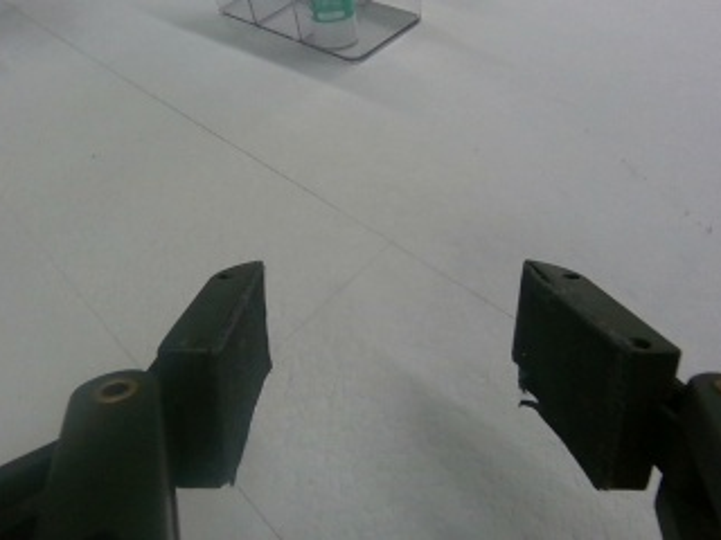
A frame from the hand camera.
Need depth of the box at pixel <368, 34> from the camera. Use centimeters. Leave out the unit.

27.5

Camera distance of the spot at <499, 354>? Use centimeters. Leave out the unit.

15.1

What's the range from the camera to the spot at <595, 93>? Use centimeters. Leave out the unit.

22.5

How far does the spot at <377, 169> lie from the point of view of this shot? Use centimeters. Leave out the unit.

20.7

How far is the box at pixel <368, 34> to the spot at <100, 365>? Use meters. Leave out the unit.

0.220

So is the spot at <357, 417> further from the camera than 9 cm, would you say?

Yes.

